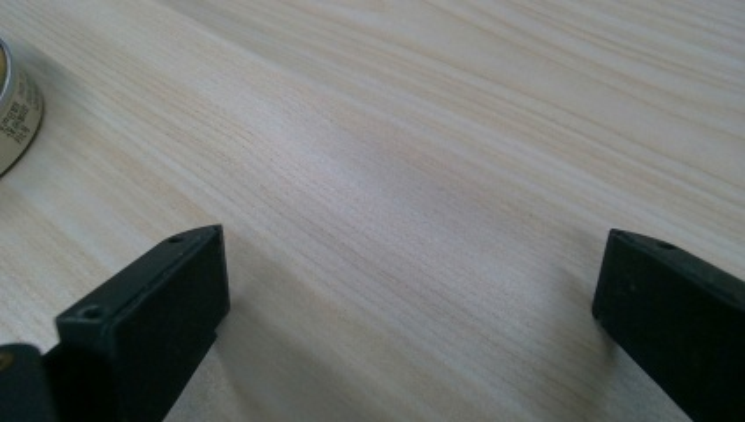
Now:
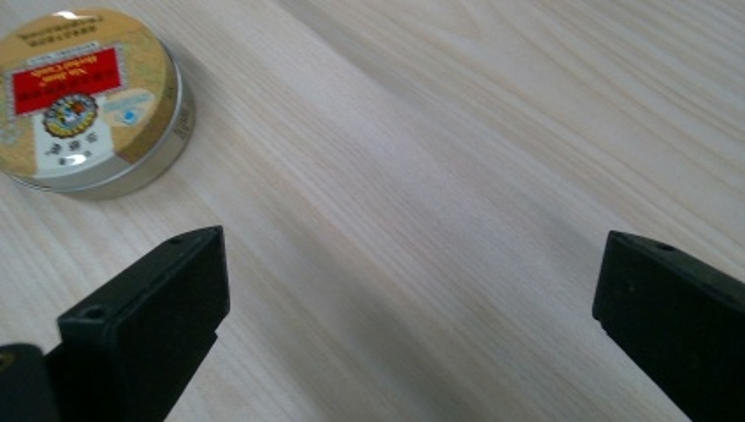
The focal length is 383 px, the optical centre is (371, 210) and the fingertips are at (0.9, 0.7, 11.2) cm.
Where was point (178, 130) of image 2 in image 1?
[9, 130]
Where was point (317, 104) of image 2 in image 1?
[199, 90]
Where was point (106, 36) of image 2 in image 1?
out of view
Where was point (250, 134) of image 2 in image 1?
[114, 130]
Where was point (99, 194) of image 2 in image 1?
out of view
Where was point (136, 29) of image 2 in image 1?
out of view
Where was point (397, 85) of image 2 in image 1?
[295, 62]
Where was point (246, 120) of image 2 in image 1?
[111, 116]
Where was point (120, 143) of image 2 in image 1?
out of view
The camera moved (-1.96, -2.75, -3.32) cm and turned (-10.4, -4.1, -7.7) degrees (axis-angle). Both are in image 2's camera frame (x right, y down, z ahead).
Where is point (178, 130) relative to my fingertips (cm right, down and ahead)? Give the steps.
Match in image 1: (9, 130)
Lens distortion: small
With the camera's turn undone = (9, 130) rotated by (10.4, 4.1, 7.7) degrees = (54, 14)
Disparity in x = 54 − 178 = -124 px
Pixels from centre = 54 − 371 = -317 px
Depth = (focal length × move right − pixels from centre × move ahead) / disparity = (383 × (-1.96) − (-317) × (-3.32)) / (-124) = (-750.68 − 1052.44) / (-124) = -1803.12 / (-124) = 14.5 cm
Right of the camera = (x − centre x) × depth / focal length = (178 − 371) × 14.5 / 383 = -7.3 cm
Down from the camera = (y − centre y) × depth / focal length = (130 − 210) × 14.5 / 383 = -3.0 cm
From the fingertips = (right, down, depth) − fingertips = (-7.3, -3.0, 14.5) − (0.9, 0.7, 11.2) = (-8.2, -3.7, 3.3) cm
Is that point where the fingertips would close? no
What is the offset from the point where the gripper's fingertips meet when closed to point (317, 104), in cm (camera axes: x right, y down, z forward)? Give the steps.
Match in image 1: (199, 90)
Lens distortion: small
With the camera's turn undone = (199, 90) rotated by (10.4, 4.1, 7.7) degrees = (241, -9)
Disparity in y = -9 − 104 = -113 px
Pixels from centre = -9 − 210 = -219 px
Depth = (focal length × move down − pixels from centre × move ahead) / disparity = (383 × (-2.75) − (-219) × (-3.32)) / (-113) = (-1053.25 − 727.08) / (-113) = -1780.33 / (-113) = 15.8 cm
Right of the camera = (x − centre x) × depth / focal length = (317 − 371) × 15.8 / 383 = -2.2 cm
Down from the camera = (y − centre y) × depth / focal length = (104 − 210) × 15.8 / 383 = -4.4 cm
From the fingertips = (right, down, depth) − fingertips = (-2.2, -4.4, 15.8) − (0.9, 0.7, 11.2) = (-3.1, -5.1, 4.6) cm
Is that point where the fingertips would close? no
